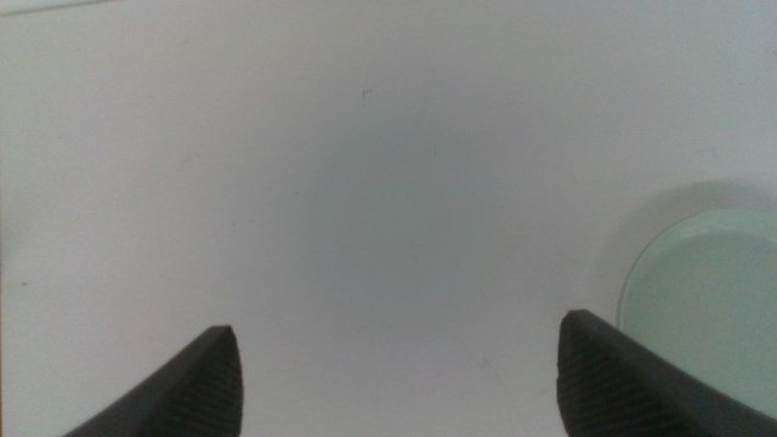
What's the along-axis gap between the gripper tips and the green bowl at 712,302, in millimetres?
241 mm

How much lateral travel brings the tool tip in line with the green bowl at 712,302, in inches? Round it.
right: 9 in

